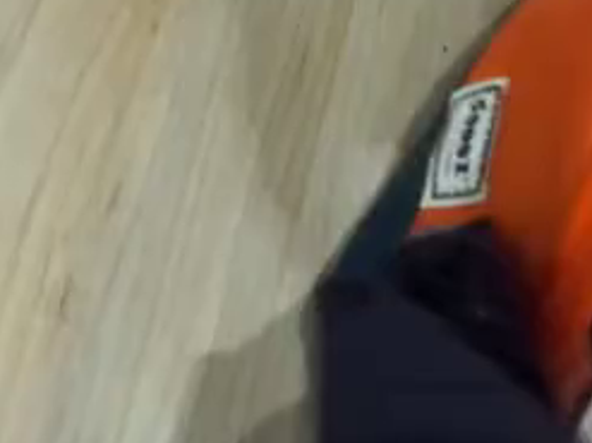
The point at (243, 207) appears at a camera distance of 25.3cm.
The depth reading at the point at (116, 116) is 25.3cm.
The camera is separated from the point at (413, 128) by 27.7cm.
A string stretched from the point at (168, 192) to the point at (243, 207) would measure 2.2cm.
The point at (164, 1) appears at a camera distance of 27.0cm.
